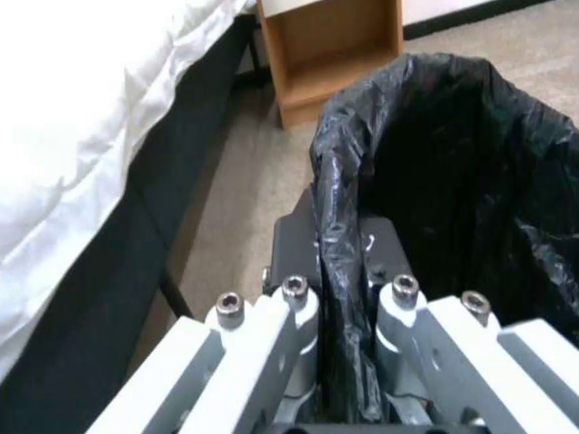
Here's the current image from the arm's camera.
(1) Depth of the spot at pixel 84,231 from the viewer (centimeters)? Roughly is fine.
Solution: 30 cm.
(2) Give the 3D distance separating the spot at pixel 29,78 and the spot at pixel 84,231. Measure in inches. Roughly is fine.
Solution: 4 in.
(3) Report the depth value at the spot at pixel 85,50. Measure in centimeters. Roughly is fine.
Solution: 31 cm.
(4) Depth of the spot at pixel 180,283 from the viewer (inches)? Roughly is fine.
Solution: 30 in.
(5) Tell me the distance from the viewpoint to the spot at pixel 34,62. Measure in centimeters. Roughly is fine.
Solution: 26 cm.
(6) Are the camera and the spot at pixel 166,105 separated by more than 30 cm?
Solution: Yes.
